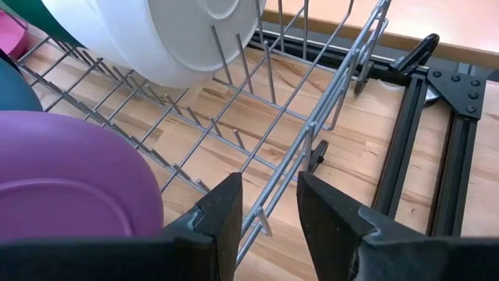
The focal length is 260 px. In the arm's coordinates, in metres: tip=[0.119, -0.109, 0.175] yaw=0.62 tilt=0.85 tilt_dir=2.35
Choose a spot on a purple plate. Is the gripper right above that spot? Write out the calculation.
Purple plate: pixel (80, 190)
Where the gripper would land: (290, 236)
Error right in the picture ≈ -0.123 m
Error up in the picture ≈ 0.010 m
Picture right, in the arm's axes = (cos(yaw), sin(yaw)) = (cos(0.62), sin(0.62)) = (0.814, 0.581)
Picture up, in the arm's axes = (-sin(yaw), cos(yaw)) = (-0.581, 0.814)
Move = error right × picture right + error up × picture up = -0.123 × (0.814, 0.581) + 0.010 × (-0.581, 0.814) = (-0.106, -0.063) m
Target = tip + move = (0.119, -0.109) + (-0.106, -0.063) = (0.013, -0.172) m
Length of the move = √((-0.106)² + (-0.063)²) = 0.123 m
Lined up (within 0.02 m)? 0.123 ≥ 0.02, so no
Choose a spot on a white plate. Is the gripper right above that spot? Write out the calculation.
White plate: pixel (158, 28)
Where the gripper would land: (290, 236)
Error right in the picture ≈ -0.086 m
Error up in the picture ≈ 0.133 m
Picture right, in the arm's axes = (cos(yaw), sin(yaw)) = (cos(0.62), sin(0.62)) = (0.814, 0.581)
Picture up, in the arm's axes = (-sin(yaw), cos(yaw)) = (-0.581, 0.814)
Move = error right × picture right + error up × picture up = -0.086 × (0.814, 0.581) + 0.133 × (-0.581, 0.814) = (-0.147, 0.058) m
Target = tip + move = (0.119, -0.109) + (-0.147, 0.058) = (-0.028, -0.051) m
Length of the move = √((-0.147)² + 0.058²) = 0.158 m
Lined up (within 0.02 m)? 0.158 ≥ 0.02, so no
